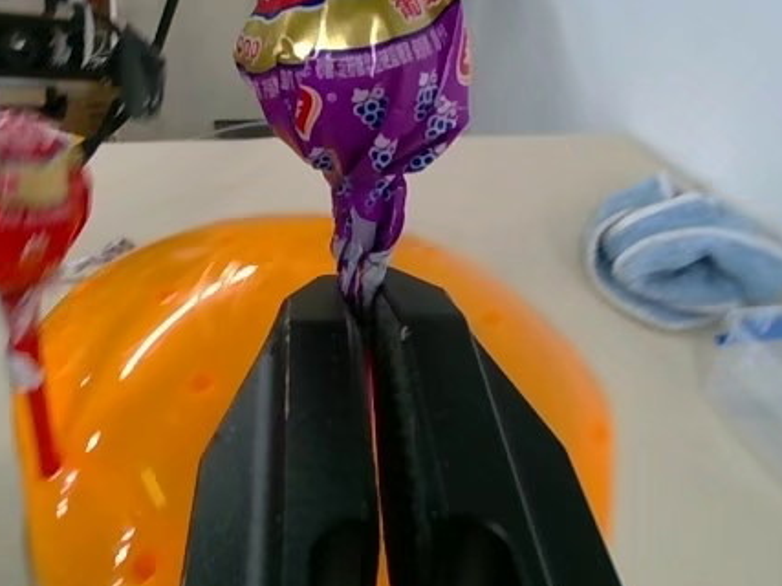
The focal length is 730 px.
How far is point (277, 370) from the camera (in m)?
0.07
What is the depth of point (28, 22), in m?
0.26
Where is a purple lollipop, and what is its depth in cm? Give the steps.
Location: (354, 57)
Endpoints: (293, 151), (469, 69)
Size in the image = √((469 − 293)² + (151 − 69)²) = 194 px
Real size ≈ 2.5 cm
Depth = focal length × real size / size in the image = 730 × 2.5 / 194 = 9.4 cm
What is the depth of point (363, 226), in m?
0.09
